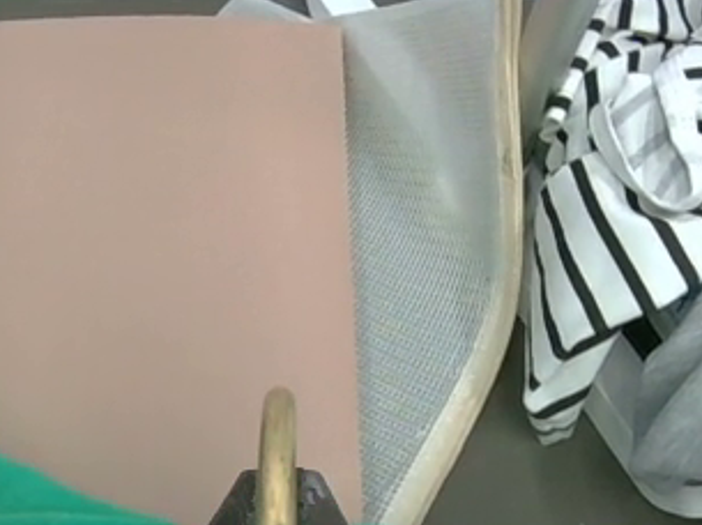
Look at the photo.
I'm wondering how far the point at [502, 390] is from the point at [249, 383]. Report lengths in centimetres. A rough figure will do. Roughly 12 centimetres.
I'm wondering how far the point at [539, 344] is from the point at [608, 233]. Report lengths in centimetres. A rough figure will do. Roughly 5 centimetres.
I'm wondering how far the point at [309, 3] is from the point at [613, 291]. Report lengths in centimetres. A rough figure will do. Roughly 28 centimetres.
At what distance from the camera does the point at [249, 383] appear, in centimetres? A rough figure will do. The point at [249, 383] sits about 38 centimetres away.
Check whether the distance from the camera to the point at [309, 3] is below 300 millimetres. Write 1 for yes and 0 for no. 0
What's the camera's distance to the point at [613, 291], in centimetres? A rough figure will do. 36 centimetres.
